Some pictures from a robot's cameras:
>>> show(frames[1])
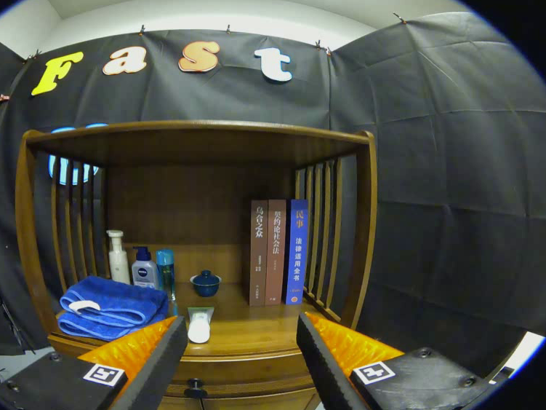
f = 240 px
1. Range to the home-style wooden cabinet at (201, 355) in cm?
Roughly 27.5 cm.
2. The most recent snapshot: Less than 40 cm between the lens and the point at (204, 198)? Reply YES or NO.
NO
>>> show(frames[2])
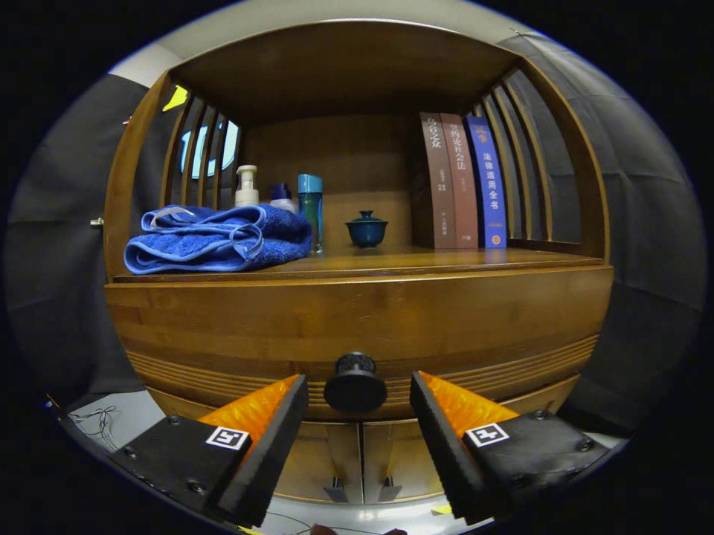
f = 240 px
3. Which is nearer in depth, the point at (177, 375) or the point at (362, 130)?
The point at (177, 375) is nearer.
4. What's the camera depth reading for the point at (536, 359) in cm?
The point at (536, 359) sits about 16.6 cm away.
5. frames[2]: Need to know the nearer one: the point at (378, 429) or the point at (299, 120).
The point at (378, 429) is nearer.
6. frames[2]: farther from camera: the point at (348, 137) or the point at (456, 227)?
the point at (348, 137)
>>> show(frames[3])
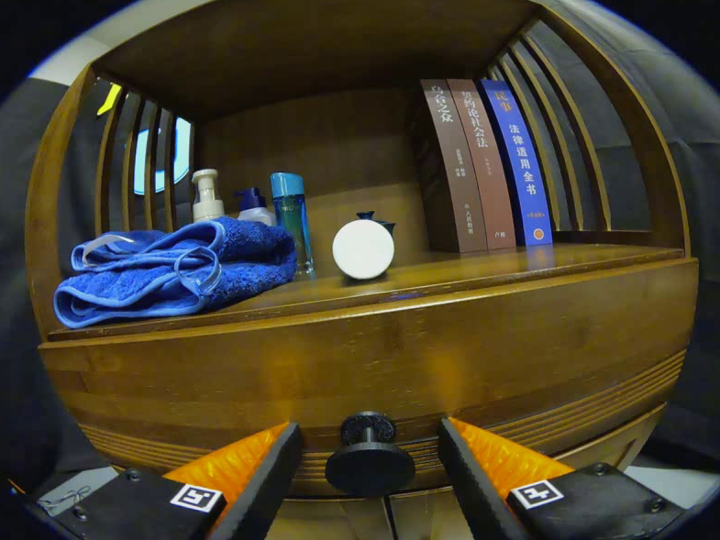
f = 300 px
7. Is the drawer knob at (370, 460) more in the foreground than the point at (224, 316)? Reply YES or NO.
YES
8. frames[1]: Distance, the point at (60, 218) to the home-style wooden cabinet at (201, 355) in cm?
They're about 38.9 cm apart.
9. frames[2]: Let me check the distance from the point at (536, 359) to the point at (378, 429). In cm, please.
About 16.1 cm, straight-line.
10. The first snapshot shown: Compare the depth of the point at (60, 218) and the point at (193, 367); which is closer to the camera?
The point at (193, 367), I think.
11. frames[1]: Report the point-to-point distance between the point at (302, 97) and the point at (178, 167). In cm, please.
Straight line: 79.3 cm.
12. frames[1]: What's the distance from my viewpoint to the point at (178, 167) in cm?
Somewhere near 57.1 cm.
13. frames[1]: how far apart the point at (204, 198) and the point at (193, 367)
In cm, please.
About 44.9 cm apart.
